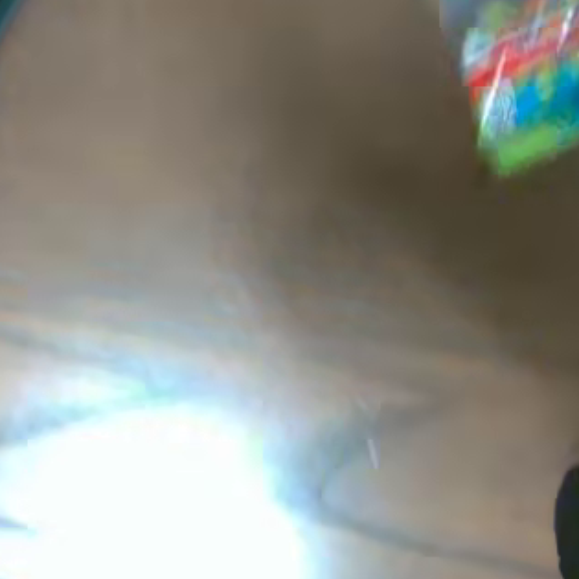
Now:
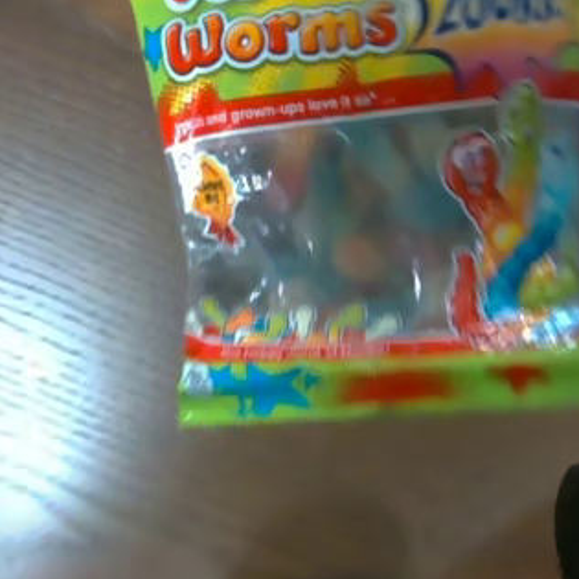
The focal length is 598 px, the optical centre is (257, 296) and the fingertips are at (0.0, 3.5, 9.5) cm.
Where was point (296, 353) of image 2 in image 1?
out of view
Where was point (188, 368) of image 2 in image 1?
[488, 108]
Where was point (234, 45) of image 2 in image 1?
out of view
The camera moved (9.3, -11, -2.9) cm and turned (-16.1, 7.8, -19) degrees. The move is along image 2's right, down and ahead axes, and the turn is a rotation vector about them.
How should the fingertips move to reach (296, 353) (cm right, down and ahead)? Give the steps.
Same point in image 1: out of view, so can't triangulate
Depth by eye ≈ 19.2 cm
Right of the camera = (x - centre x) · depth / focal length = (296 - 257) · 19.2 / 598 = 1.3 cm
Down from the camera = (y - centre y) · depth / focal length = (353 - 296) · 19.2 / 598 = 1.8 cm
Offset = (right, down, depth) - fingertips = (1.3, 1.8, 19.2) - (0.0, 3.5, 9.5) = (1.3, -1.7, 9.7) cm
Would the fingertips close on that exact spot? no
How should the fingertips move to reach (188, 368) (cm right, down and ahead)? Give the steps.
Same point in image 1: (488, 108)
Lens distortion: small
With the camera's turn undone = (488, 108) rotated by (16.1, -7.8, 19) degrees = (500, 3)
Disparity in y = 3 - 368 = -365 px
Pixels from centre = 3 - 296 = -293 px
Depth = (focal length · move down - pixels from centre · move ahead) / disparity = (598 · (-11) - (-293) · (-2.9)) / (-365) = (-6578 - 849.7) / (-365) = -7427.7 / (-365) = 20.3 cm
Right of the camera = (x - centre x) · depth / focal length = (188 - 257) · 20.3 / 598 = -2.3 cm
Down from the camera = (y - centre y) · depth / focal length = (368 - 296) · 20.3 / 598 = 2.4 cm
Offset = (right, down, depth) - fingertips = (-2.3, 2.4, 20.3) - (0.0, 3.5, 9.5) = (-2.3, -1.1, 10.8) cm
Would the fingertips close on that exact spot? no
